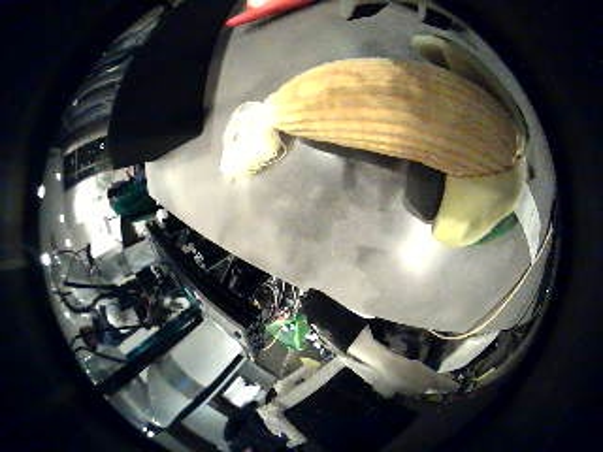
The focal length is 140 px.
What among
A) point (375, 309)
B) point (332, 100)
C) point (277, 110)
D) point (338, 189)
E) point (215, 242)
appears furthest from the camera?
point (215, 242)

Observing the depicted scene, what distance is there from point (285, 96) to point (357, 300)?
19.3 centimetres

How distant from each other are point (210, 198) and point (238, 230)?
73 millimetres

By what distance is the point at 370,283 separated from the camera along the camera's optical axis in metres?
0.130

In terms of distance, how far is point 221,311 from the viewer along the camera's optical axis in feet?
0.654

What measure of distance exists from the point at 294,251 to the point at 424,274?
0.137 meters

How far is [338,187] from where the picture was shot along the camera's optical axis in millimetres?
115

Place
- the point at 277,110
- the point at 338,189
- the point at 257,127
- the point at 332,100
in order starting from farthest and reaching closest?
the point at 338,189
the point at 257,127
the point at 277,110
the point at 332,100

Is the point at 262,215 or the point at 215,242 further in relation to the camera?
the point at 215,242

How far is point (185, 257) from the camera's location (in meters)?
0.314

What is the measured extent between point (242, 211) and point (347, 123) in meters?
0.156

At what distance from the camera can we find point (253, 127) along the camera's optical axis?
3.70 inches

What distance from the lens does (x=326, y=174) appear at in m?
0.115

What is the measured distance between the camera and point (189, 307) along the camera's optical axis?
534 millimetres

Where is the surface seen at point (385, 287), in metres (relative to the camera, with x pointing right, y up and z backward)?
(0.088, -0.066, -0.124)

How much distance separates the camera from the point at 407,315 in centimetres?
12.0

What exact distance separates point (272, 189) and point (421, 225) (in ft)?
0.463

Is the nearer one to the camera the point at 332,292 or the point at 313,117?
the point at 313,117

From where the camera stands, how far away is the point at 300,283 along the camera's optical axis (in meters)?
0.172

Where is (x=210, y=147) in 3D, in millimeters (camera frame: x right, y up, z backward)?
(-124, 105, -165)

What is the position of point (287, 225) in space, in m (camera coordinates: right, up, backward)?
(-0.012, -0.002, -0.150)

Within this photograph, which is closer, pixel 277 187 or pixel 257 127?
pixel 257 127

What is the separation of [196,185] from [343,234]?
9.51 inches
